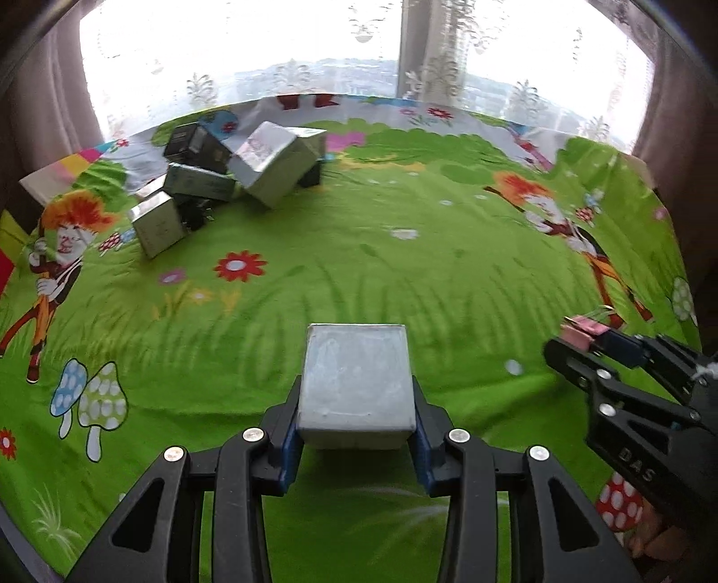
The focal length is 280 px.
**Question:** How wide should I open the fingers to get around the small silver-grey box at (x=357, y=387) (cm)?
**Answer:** 3.9 centimetres

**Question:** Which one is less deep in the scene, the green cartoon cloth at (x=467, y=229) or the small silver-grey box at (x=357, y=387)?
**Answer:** the small silver-grey box

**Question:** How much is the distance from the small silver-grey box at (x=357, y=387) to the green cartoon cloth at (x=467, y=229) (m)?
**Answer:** 0.187 metres

